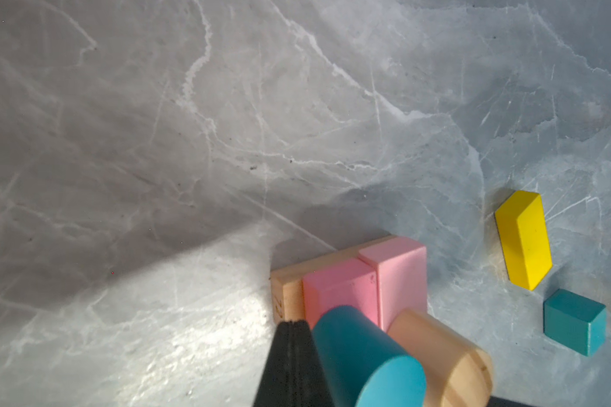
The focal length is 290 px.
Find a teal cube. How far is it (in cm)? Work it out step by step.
Pixel: (573, 314)
Edge pixels: (565, 345), (583, 297)
Apparent size = √((583 - 565)² + (345 - 297)²) = 51 px
Real size ≈ 4.1 cm
Distance = focal length × real size / apparent size = 290 × 4.1 / 51 = 23.3 cm
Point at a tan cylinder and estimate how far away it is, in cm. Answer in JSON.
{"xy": [457, 363], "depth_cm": 10.6}
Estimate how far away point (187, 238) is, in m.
0.118
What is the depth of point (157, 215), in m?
0.113
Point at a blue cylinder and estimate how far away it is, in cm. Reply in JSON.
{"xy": [375, 376], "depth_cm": 8.8}
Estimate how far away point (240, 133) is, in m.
0.124
